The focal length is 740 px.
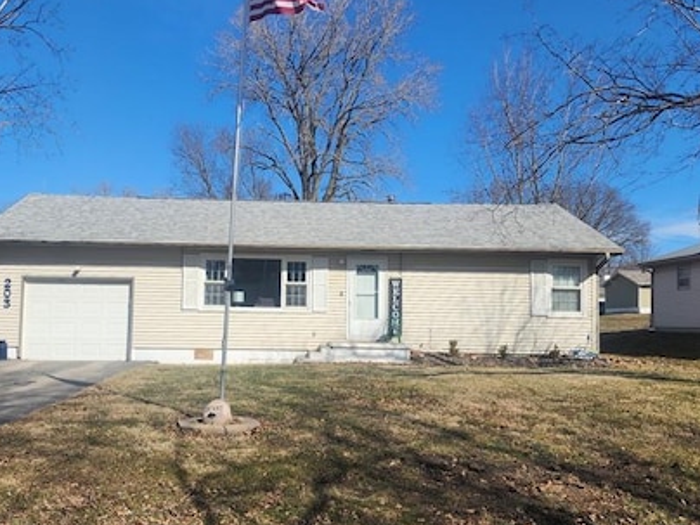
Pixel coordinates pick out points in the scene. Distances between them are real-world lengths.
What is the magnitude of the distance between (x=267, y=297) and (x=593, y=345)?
790 centimetres

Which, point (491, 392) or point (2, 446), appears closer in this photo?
point (2, 446)

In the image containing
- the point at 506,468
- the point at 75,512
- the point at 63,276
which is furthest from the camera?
the point at 63,276

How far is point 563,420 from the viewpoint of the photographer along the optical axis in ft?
29.3

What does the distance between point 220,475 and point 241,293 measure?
11.3 m

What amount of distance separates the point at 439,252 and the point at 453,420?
31.1ft

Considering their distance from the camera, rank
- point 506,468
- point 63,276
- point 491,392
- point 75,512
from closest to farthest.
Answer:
point 75,512, point 506,468, point 491,392, point 63,276

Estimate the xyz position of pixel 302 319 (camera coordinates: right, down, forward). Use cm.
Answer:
(-114, 136, 1743)

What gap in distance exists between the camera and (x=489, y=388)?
1130 cm

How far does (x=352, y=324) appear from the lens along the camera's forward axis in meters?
17.6

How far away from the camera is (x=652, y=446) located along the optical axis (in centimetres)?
782

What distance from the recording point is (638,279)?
6171cm

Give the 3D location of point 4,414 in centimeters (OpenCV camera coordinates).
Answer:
(-436, 192, 893)

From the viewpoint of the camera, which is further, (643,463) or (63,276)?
(63,276)

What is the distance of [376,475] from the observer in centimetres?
652

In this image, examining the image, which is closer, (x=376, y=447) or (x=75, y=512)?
(x=75, y=512)

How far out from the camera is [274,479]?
634 cm

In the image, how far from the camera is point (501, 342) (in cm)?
1808

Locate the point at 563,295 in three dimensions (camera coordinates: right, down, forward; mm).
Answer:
(5221, 824, 18573)

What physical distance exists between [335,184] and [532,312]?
18.0 metres

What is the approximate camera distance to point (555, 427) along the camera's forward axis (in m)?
8.52

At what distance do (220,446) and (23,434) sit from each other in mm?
2247

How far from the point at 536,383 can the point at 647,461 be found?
4.89 meters
